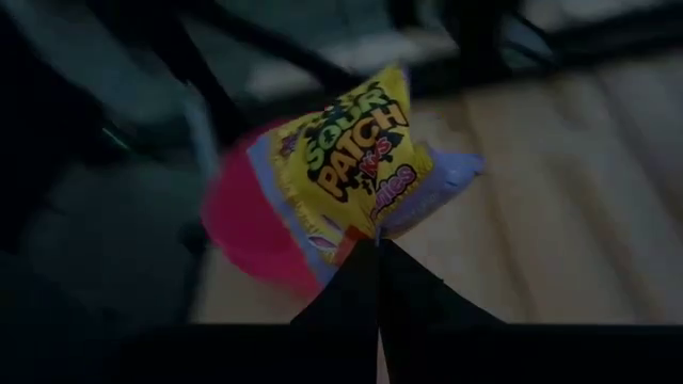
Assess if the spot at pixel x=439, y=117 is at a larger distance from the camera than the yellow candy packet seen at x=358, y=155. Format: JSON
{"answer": true}

